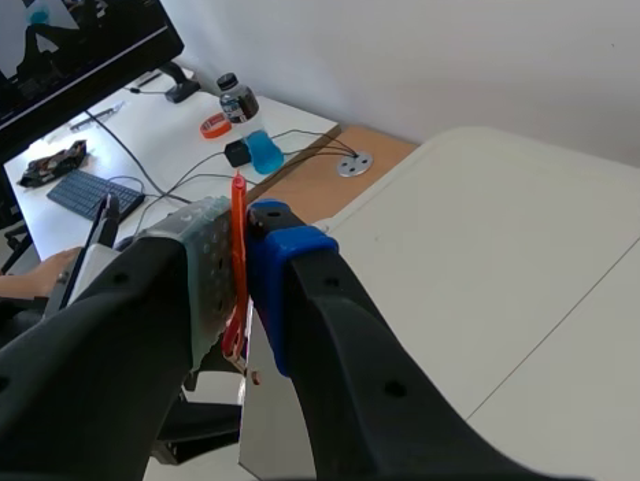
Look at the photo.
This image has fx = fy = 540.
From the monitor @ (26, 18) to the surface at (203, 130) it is 0.49 metres.
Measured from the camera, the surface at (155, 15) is 1.35 metres away.
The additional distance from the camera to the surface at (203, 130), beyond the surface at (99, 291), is 1.29 metres.
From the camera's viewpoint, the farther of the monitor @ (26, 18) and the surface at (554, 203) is the monitor @ (26, 18).
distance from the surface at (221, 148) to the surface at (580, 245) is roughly 0.97 metres
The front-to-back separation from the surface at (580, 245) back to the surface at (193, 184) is 0.74 metres.
